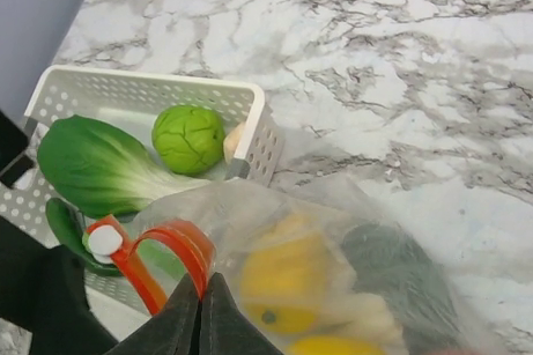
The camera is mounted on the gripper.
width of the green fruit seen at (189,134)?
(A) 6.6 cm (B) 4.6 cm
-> (A) 6.6 cm
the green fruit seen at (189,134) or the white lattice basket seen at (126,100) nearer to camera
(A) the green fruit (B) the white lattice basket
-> (A) the green fruit
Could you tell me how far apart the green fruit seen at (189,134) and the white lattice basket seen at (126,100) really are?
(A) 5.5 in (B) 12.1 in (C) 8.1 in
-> (A) 5.5 in
